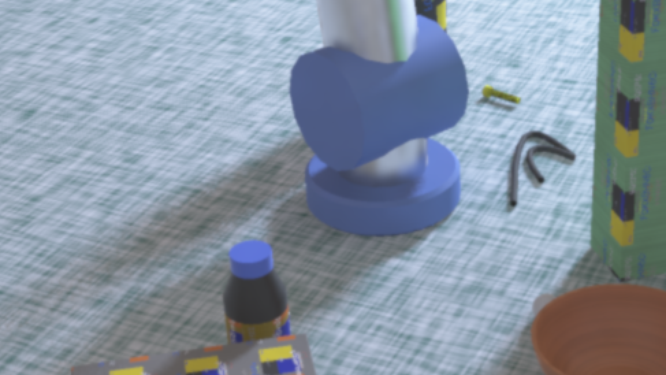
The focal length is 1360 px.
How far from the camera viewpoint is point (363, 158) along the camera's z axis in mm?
1146

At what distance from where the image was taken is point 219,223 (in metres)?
1.222

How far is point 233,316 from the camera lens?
966 mm

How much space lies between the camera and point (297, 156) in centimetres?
132.6

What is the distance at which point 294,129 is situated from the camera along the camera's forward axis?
1.378 metres

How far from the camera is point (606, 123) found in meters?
1.072

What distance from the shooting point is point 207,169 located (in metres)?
1.315

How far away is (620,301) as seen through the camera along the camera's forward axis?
101.2 cm

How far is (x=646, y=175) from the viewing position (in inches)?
41.65
